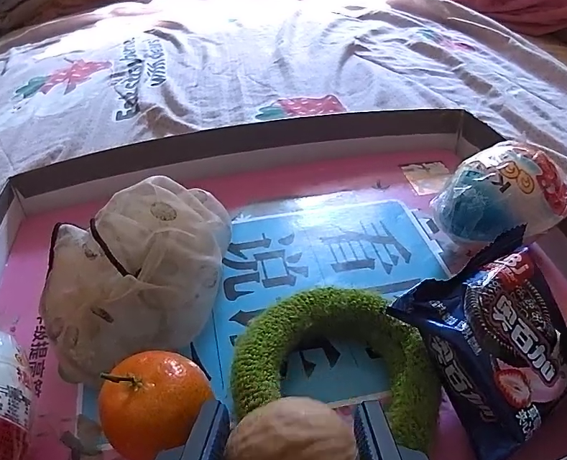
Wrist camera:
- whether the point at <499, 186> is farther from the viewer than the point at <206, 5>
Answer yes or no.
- no
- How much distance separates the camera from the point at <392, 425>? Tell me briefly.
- Maybe 123 mm.
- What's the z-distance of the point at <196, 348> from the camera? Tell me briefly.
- 167 mm.
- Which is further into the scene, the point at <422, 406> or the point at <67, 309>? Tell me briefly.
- The point at <67, 309> is further.
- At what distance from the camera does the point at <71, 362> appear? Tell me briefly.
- Around 151 mm.
